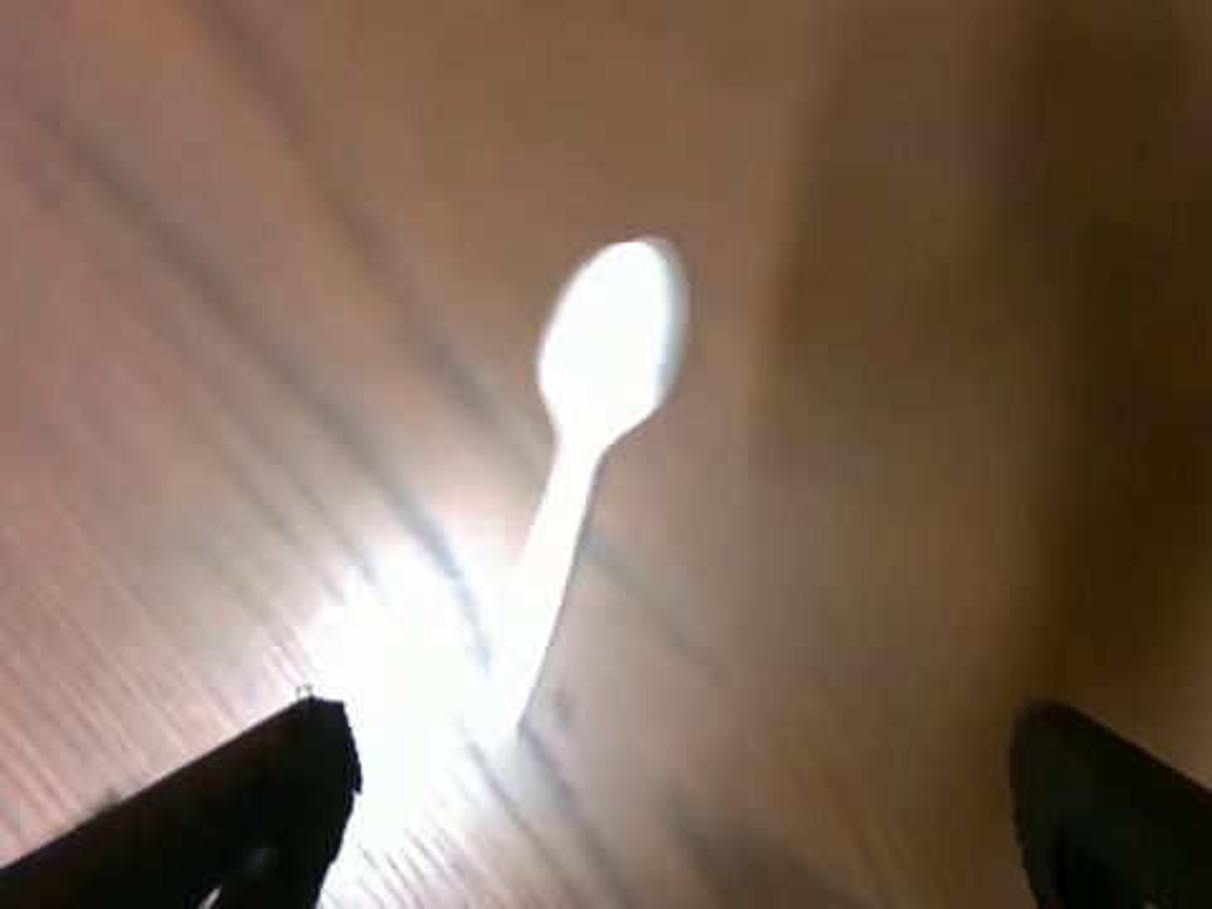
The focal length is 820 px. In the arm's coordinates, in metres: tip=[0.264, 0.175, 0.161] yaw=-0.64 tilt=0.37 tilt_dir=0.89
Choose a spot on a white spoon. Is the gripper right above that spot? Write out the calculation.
White spoon: pixel (612, 337)
Spot straight below the gripper: (661, 510)
Offset right in the picture: about -0.016 m
Offset up in the picture: about 0.057 m
Picture right, in the arm's axes = (cos(yaw), sin(yaw)) = (cos(-0.64), sin(-0.64)) = (0.802, -0.597)
Picture up, in the arm's axes = (-sin(yaw), cos(yaw)) = (0.597, 0.802)
Move = offset right * picture right + offset up * picture up = -0.016 * (0.802, -0.597) + 0.057 * (0.597, 0.802) = (0.021, 0.055) m
Goal = tip + move = (0.264, 0.175) + (0.021, 0.055) = (0.285, 0.230) m
Length of the move = sqrt(0.021^2 + 0.055^2) = 0.059 m
Lined up (within 0.02 m)? 0.059 >= 0.02, so no
